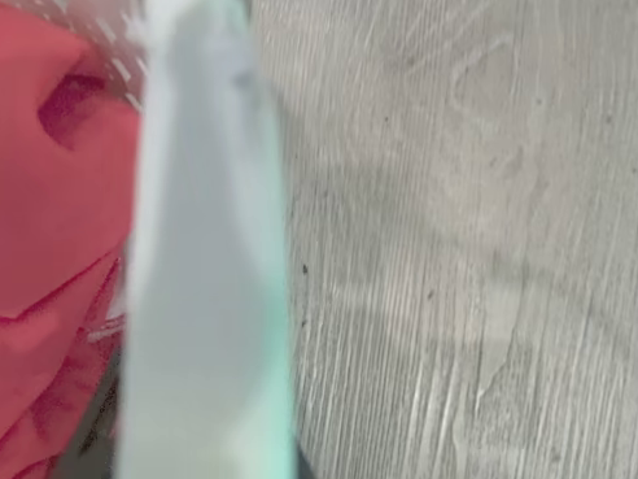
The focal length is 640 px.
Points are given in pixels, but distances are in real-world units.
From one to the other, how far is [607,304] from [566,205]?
0.05 meters

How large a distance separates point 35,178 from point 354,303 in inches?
7.70

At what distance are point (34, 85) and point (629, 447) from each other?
0.29m

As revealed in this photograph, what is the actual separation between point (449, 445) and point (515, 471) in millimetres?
29

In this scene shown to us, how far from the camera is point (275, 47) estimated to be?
0.987ft

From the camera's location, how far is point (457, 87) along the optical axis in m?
0.31

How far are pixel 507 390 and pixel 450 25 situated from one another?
16.3 centimetres

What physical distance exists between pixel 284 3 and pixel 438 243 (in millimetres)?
130

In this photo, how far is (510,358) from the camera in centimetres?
30.2

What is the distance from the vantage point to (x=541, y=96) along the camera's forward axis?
1.016 ft

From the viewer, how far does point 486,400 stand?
0.30m

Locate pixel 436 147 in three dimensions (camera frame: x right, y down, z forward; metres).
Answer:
(0.050, -0.041, 0.305)

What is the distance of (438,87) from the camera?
12.05 inches

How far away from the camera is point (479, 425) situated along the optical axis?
0.979ft

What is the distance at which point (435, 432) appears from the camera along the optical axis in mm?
297

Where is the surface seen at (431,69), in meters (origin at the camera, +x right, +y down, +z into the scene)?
(0.048, -0.076, 0.306)

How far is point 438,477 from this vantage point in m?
0.29

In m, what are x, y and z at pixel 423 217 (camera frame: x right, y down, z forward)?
(0.044, -0.010, 0.303)
